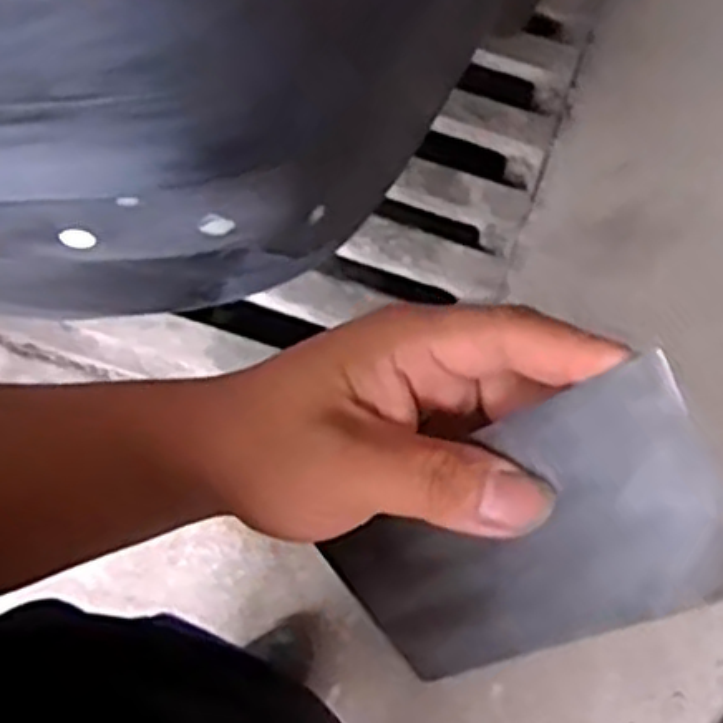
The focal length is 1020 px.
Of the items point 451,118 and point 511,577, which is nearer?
point 511,577

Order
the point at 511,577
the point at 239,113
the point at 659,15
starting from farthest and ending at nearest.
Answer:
the point at 659,15, the point at 239,113, the point at 511,577

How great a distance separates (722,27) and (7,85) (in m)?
1.479

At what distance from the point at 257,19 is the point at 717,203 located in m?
1.057

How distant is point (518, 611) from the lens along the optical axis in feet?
1.033

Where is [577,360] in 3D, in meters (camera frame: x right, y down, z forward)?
(0.057, 0.000, 0.265)

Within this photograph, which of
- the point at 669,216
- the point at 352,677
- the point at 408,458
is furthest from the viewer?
the point at 669,216

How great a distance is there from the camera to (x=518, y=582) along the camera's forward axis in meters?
0.311

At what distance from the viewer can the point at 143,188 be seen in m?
0.875

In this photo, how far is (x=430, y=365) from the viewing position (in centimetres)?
28.7

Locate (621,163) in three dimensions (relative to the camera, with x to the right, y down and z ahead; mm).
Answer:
(432, -329, 1687)

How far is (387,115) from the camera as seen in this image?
3.402ft

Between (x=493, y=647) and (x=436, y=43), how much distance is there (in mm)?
845

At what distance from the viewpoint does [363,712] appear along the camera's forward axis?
1.387m

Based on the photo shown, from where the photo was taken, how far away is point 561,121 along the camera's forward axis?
173.8cm

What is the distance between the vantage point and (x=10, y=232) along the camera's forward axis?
0.931 metres

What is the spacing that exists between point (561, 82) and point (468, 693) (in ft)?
3.386

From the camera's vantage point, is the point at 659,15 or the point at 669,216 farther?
the point at 659,15

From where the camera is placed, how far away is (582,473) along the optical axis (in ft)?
0.920

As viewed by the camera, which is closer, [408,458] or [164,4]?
[408,458]

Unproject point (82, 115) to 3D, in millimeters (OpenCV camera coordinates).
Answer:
(-218, -193, 819)

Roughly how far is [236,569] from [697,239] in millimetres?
865

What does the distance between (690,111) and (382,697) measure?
1078 mm
